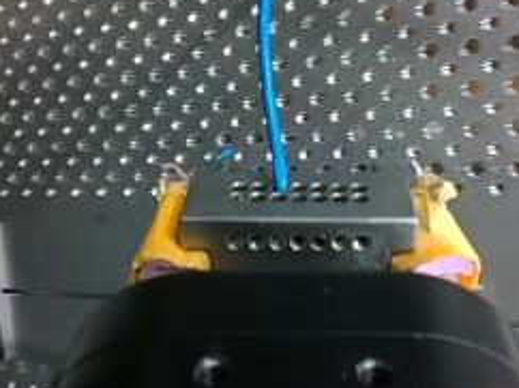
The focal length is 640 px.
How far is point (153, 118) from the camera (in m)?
0.41
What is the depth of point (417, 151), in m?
0.35
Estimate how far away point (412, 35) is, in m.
0.34
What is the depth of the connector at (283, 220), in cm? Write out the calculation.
Real size ≈ 4.2 cm
Edges: (183, 225), (414, 215)
Apparent size = √((414 − 183)² + (225 − 215)²) = 231 px
Distance from the camera = focal length × real size / apparent size = 640 × 4.2 / 231 = 11.6 cm
